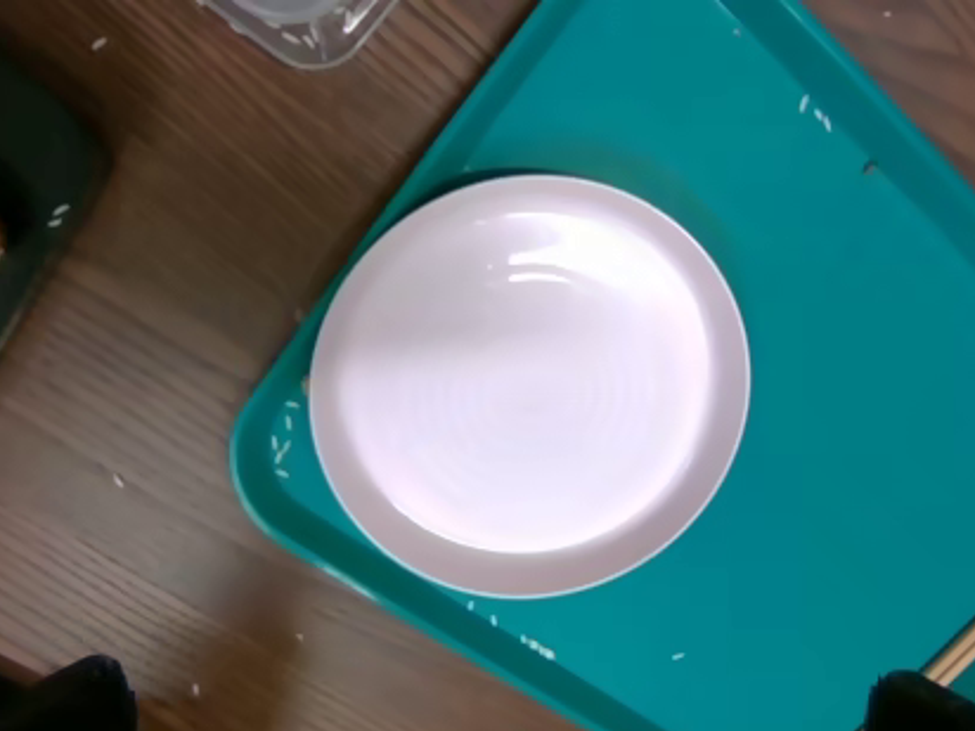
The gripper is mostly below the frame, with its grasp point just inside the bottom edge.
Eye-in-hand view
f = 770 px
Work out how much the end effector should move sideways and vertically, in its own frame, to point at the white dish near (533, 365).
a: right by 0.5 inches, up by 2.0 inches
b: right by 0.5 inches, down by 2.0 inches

b: right by 0.5 inches, down by 2.0 inches

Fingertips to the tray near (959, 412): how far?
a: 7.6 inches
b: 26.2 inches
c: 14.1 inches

c: 14.1 inches

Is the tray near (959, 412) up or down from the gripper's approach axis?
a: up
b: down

b: down

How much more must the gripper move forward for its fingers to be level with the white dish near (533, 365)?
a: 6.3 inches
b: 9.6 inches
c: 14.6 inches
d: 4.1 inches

b: 9.6 inches

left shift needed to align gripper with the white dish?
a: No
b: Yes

a: No

